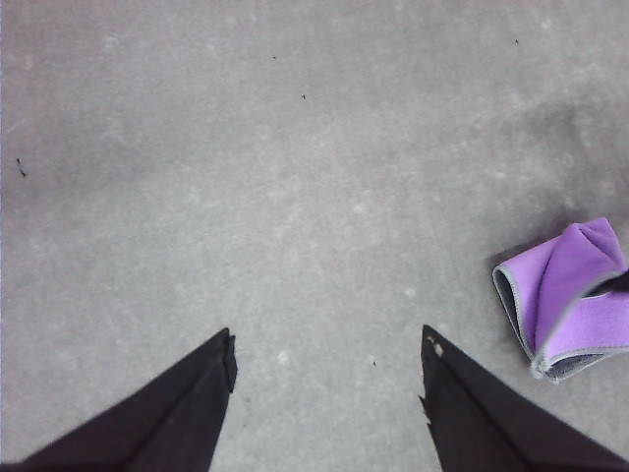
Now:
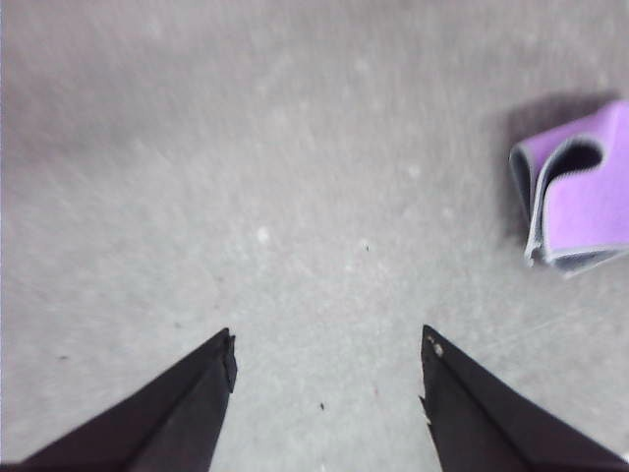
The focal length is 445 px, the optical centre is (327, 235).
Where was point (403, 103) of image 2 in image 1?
[396, 237]
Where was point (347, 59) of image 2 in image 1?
[347, 206]
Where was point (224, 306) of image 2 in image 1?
[250, 423]
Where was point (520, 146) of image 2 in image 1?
[502, 265]
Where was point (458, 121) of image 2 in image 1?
[444, 248]
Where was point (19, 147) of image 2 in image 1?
[85, 298]
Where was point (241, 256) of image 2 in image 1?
[264, 377]
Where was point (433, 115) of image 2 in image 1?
[423, 245]
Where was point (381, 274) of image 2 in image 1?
[388, 387]
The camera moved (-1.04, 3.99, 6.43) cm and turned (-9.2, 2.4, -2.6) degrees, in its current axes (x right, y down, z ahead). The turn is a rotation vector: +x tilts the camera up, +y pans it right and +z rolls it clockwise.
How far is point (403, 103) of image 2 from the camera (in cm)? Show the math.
In image 1: (396, 237)
Lens distortion: small
With the camera's turn undone = (396, 237) rotated by (9.2, -2.4, 2.6) degrees = (379, 168)
Disparity in y = 168 − 103 = 65 px
Pixels from centre = 168 − 235 = -67 px
Depth = (focal length × move down − pixels from centre × move ahead) ÷ disparity = (445 × 3.99 − (-67) × 6.43) ÷ 65 = (1775.55 − (-430.81)) ÷ 65 = 2206.36 ÷ 65 = 33.9 cm
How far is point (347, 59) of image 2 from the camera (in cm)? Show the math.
In image 1: (347, 206)
Lens distortion: small
With the camera's turn undone = (347, 206) rotated by (9.2, -2.4, 2.6) degrees = (332, 133)
Disparity in y = 133 − 59 = 74 px
Pixels from centre = 133 − 235 = -102 px
Depth = (focal length × move down − pixels from centre × move ahead) ÷ disparity = (445 × 3.99 − (-102) × 6.43) ÷ 74 = (1775.55 − (-655.86)) ÷ 74 = 2431.41 ÷ 74 = 32.9 cm
